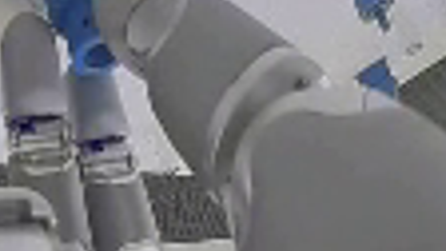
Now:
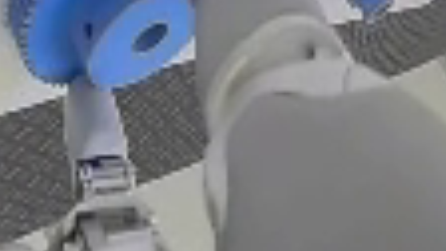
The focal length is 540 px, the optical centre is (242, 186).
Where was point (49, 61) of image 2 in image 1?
out of view
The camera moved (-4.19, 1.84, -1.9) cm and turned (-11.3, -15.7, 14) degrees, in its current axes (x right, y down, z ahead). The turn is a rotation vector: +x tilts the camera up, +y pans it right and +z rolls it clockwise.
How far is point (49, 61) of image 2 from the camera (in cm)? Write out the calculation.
Match in image 1: out of view, so can't triangulate
Estimated depth ≈ 13.0 cm
